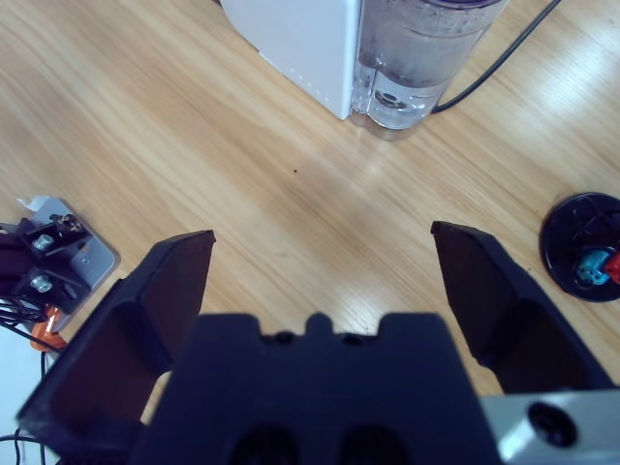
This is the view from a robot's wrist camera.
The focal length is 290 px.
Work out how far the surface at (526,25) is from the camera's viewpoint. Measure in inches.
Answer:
It's 12.3 in away.
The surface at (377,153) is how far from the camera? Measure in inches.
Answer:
Around 12.2 in.
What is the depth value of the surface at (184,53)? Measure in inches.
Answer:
Looks like 12.9 in.
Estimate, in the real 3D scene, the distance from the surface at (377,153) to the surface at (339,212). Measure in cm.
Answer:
Somewhere around 7.6 cm.
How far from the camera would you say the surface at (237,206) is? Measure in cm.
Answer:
31.1 cm, roughly.
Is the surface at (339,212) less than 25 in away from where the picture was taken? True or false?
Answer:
true
